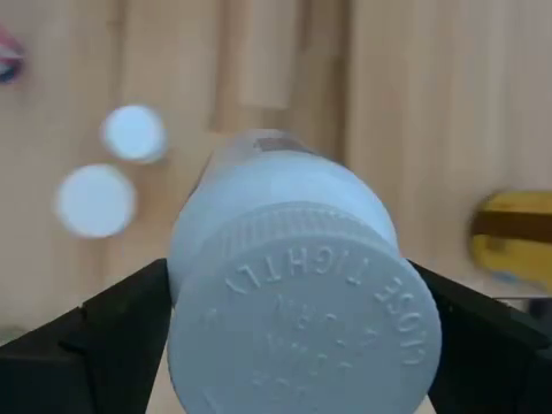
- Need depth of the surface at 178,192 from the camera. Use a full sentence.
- The surface at 178,192 lies at roughly 298 millimeters from the camera.
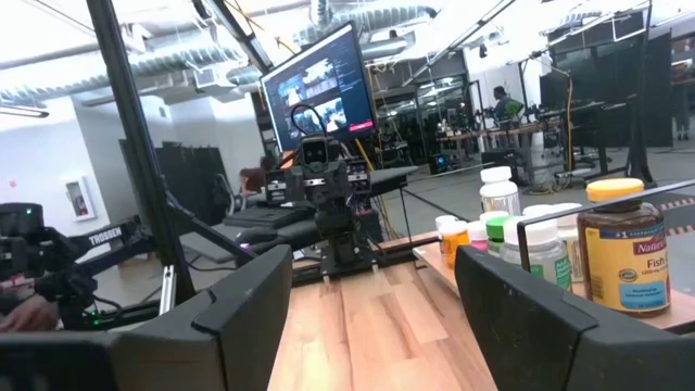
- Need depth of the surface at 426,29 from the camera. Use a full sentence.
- The surface at 426,29 lies at roughly 5313 millimeters from the camera.
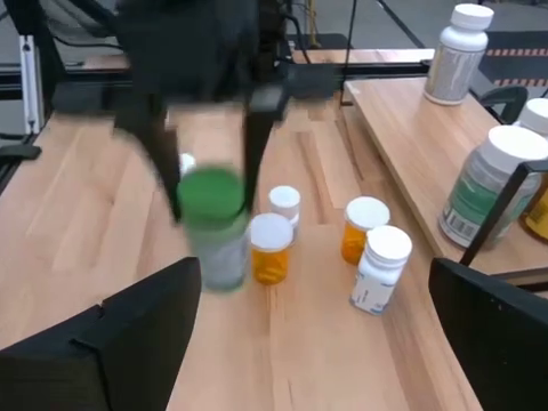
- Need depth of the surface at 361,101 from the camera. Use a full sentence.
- The surface at 361,101 lies at roughly 582 millimeters from the camera.
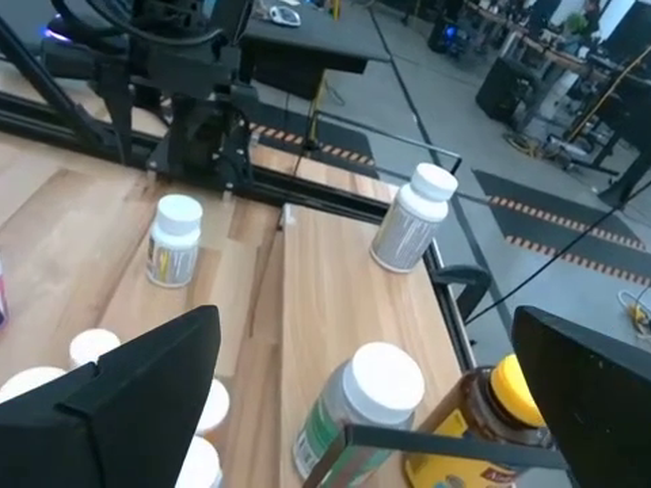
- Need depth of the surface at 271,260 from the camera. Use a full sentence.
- The surface at 271,260 lies at roughly 574 millimeters from the camera.
